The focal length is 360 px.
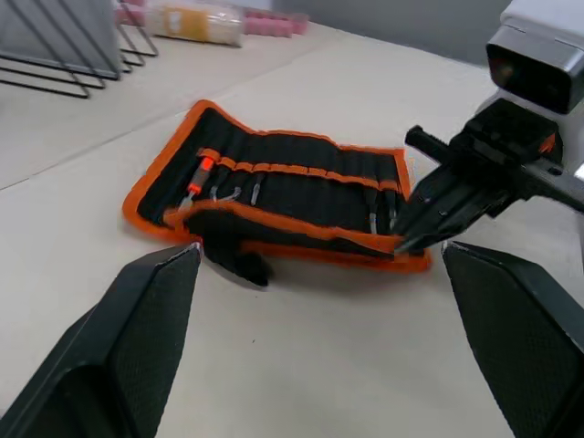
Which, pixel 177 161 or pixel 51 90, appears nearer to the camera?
pixel 177 161

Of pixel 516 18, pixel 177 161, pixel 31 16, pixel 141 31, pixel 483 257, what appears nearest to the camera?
pixel 483 257

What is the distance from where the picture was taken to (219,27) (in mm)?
531

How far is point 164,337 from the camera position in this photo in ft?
0.245

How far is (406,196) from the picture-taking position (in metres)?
0.278

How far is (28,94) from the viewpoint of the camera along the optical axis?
37.5 centimetres

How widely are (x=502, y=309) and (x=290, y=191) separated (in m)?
0.207

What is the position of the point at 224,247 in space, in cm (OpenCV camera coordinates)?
(-4.2, 1.8, 22.5)

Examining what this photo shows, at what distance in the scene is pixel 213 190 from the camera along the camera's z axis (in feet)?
0.871

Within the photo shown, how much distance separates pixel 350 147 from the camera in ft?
1.091

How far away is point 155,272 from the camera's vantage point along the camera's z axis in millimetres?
73

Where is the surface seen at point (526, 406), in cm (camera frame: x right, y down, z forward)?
(4.4, 3.6, 6.7)

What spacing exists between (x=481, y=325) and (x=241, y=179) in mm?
219

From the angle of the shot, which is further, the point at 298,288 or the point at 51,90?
the point at 51,90

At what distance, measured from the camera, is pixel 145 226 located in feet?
0.764

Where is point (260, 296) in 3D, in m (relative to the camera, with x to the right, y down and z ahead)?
(-0.018, 0.045, 0.209)

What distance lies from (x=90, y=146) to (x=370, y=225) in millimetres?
246

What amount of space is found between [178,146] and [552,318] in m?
0.272

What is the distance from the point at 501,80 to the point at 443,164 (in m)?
0.056

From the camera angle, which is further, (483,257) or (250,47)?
(250,47)

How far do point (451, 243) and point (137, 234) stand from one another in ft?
0.641

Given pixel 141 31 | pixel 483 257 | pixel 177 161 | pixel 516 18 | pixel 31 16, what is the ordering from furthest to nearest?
pixel 141 31 > pixel 31 16 > pixel 177 161 > pixel 516 18 > pixel 483 257

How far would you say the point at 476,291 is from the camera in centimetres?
8.5
